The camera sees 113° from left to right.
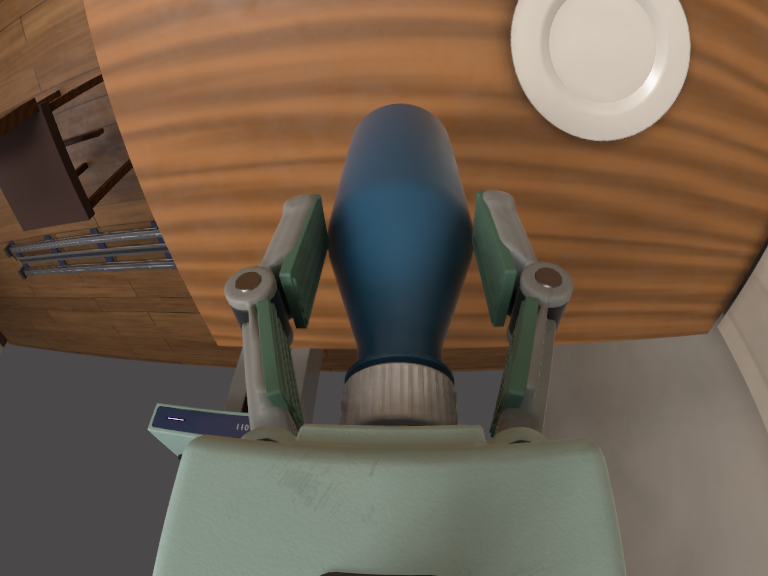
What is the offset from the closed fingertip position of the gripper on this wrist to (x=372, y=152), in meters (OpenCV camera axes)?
(-0.010, -0.040, 0.024)

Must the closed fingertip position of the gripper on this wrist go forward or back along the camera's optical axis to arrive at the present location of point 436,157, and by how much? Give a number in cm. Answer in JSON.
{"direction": "forward", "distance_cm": 2.3}

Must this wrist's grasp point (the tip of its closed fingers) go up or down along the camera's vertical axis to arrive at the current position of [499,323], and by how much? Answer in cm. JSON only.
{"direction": "down", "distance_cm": 2.9}

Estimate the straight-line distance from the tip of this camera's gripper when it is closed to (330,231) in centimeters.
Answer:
2.9

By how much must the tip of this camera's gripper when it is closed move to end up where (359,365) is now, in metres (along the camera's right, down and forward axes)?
(-0.012, 0.038, -0.032)

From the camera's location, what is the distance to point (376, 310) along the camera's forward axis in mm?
115

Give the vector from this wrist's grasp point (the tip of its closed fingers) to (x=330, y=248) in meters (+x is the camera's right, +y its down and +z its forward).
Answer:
(-0.026, 0.003, 0.012)

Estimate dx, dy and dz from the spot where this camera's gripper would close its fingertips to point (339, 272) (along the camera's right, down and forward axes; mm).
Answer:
(-21, 12, 1)

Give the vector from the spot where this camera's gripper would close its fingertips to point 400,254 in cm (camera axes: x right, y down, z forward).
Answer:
(0.0, 0.7, -1.4)

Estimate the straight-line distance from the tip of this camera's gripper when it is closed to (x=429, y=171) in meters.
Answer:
0.031

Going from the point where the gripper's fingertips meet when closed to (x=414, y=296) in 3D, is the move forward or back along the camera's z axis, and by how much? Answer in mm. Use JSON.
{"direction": "back", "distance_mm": 20}

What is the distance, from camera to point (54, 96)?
1.098 metres

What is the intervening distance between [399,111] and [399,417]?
16.1cm

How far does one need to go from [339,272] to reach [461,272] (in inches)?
1.68

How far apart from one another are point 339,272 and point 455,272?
40mm

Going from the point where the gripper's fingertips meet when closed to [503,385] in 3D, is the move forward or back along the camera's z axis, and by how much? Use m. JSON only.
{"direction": "back", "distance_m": 0.047}

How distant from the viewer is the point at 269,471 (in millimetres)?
53

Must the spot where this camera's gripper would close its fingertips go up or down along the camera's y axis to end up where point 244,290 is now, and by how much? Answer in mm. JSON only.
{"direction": "down", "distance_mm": 18}

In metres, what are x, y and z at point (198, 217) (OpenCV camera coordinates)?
(-0.256, -0.097, 0.491)

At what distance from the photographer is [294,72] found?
1.176 ft
